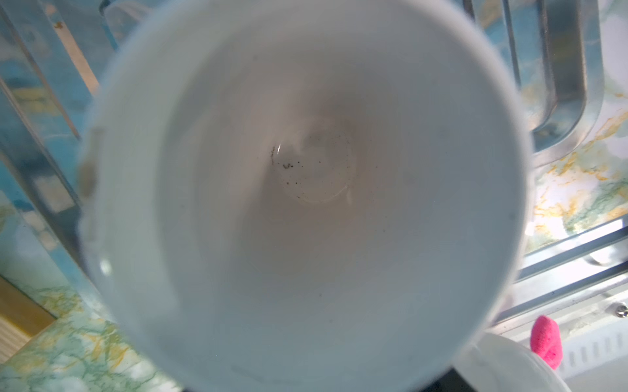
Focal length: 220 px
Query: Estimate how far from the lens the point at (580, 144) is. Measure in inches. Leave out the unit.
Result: 6.1
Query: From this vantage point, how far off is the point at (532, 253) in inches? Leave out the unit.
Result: 6.7
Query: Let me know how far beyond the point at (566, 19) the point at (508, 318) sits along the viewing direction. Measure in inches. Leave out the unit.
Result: 2.0
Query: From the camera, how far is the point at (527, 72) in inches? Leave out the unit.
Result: 5.6
